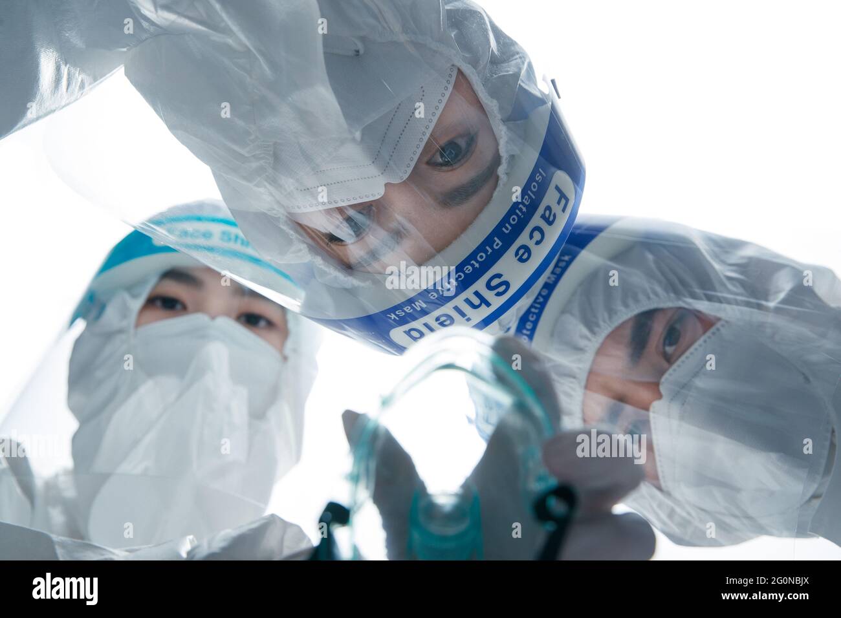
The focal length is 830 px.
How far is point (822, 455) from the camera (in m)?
0.562
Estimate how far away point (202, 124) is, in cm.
51.8
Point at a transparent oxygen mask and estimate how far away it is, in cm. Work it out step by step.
Pixel: (451, 464)
Endpoints: (360, 558), (526, 381)
Span in pixels = √((526 - 360)² + (558 - 381)²) = 243 px
Actual span ≈ 11.3 cm
Distance = focal length · actual span / span in pixels = 830 · 11.3 / 243 = 38.6 cm
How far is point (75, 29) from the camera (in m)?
0.507
